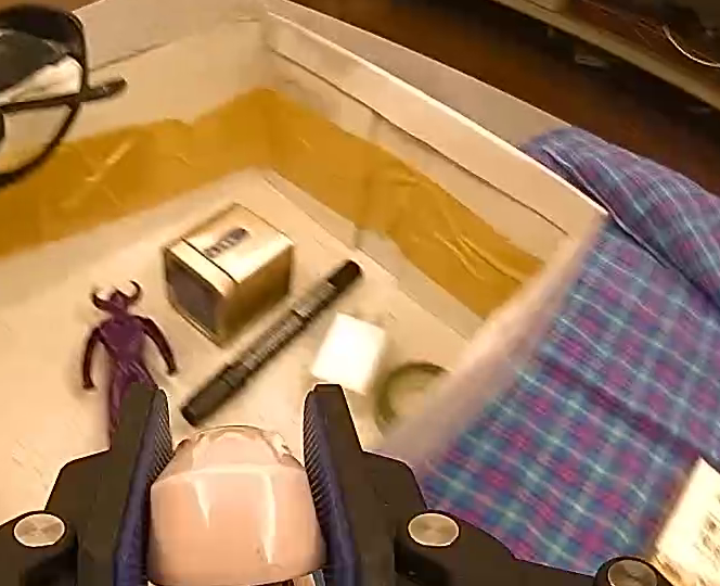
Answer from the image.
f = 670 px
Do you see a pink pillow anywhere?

no

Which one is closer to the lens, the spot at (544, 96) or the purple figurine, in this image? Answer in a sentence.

Between the spot at (544, 96) and the purple figurine, the lens is nearest to the purple figurine.

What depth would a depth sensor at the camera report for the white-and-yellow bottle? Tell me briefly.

I can't find the white-and-yellow bottle in this picture.

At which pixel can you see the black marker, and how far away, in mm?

(277, 335), 339 millimetres

